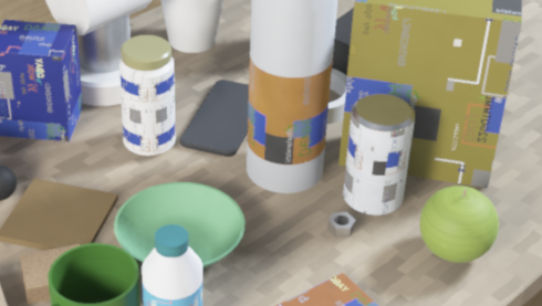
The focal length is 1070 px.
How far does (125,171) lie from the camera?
1216mm

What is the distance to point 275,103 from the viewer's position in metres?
1.12

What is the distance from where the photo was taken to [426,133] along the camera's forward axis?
118.8cm

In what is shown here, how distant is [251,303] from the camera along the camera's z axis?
1.06 m

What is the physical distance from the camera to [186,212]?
1.15 m

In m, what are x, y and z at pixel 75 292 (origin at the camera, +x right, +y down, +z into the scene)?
(-0.188, 0.134, 1.031)

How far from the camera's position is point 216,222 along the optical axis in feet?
3.74

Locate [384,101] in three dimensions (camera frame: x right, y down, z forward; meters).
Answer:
(0.120, -0.055, 1.133)

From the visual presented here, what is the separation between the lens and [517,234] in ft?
3.79

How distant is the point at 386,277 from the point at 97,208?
1.040 ft

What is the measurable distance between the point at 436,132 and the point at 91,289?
41.7 cm

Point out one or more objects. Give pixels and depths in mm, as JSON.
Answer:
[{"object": "box", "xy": [35, 80], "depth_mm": 1205}, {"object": "jar", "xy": [147, 95], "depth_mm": 1182}]

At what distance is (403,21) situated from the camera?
1110 millimetres

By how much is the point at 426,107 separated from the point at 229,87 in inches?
11.21

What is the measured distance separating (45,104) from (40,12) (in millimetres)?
1673
